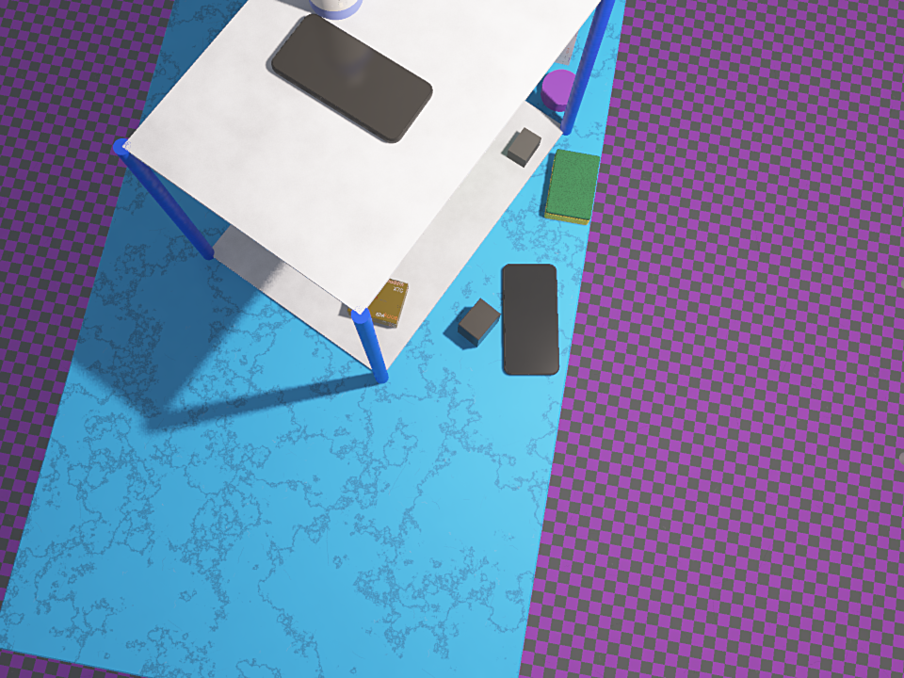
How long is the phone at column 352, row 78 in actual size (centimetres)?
About 14.7 cm
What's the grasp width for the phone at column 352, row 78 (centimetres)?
About 7.1 cm
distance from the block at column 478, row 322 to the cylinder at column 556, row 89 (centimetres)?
About 34.4 cm
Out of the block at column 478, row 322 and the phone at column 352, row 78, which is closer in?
The phone
